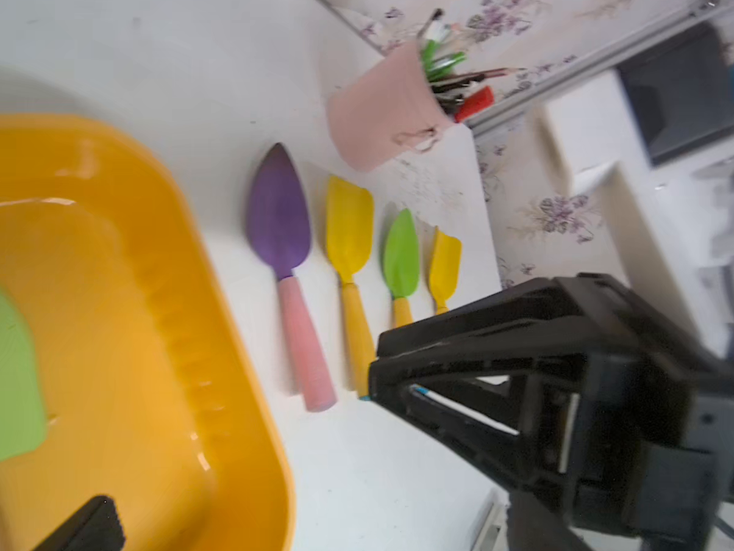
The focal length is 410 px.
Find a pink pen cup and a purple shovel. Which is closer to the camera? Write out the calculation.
Pink pen cup: at (386, 116), depth ≈ 41.4 cm
Purple shovel: at (277, 208), depth ≈ 35.8 cm
Compare the depths: 35.8 < 41.4
Answer: purple shovel
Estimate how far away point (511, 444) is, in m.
0.149
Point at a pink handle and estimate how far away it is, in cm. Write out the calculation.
Position in the image: (305, 351)
Endpoints: (282, 279), (323, 410)
Size in the image = √((323 - 282)² + (410 - 279)²) = 137 px
Actual size ≈ 10.4 cm
Depth = focal length · actual size / size in the image = 410 · 10.4 / 137 = 31.1 cm
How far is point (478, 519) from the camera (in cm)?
50.6
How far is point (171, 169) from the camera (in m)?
0.298
